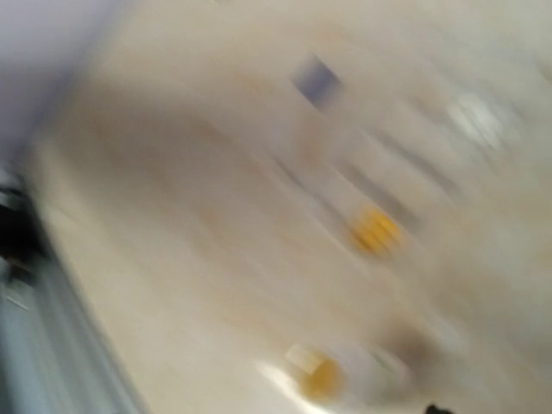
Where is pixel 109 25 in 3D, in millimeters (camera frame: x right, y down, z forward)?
(-284, -317, 708)

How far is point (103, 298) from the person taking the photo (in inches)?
14.07

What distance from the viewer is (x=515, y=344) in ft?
0.524

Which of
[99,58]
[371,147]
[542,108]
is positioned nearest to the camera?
[542,108]

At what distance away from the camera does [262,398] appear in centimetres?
22.2

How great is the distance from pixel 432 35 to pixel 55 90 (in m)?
0.648

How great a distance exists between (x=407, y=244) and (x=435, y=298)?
3.2 cm

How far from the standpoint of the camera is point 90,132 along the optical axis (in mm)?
544

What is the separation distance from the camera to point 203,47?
17.55 inches

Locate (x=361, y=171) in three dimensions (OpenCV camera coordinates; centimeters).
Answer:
(5.1, -2.1, 24.8)

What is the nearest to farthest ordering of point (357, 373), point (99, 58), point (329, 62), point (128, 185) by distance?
point (357, 373) < point (329, 62) < point (128, 185) < point (99, 58)

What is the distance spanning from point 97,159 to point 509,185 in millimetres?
437

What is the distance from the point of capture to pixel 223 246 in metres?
0.292

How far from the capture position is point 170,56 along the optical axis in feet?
1.603

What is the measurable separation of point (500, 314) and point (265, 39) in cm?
30.2

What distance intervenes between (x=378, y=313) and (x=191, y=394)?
0.128 m

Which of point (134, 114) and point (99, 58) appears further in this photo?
point (99, 58)

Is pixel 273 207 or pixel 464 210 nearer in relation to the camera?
pixel 464 210

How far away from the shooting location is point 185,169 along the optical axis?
1.189 ft

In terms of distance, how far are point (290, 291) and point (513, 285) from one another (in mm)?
117

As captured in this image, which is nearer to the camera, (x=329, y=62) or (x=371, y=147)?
(x=371, y=147)

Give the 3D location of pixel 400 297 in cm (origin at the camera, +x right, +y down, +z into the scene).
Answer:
(6.0, 4.2, 20.1)

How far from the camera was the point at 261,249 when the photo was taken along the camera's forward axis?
269mm
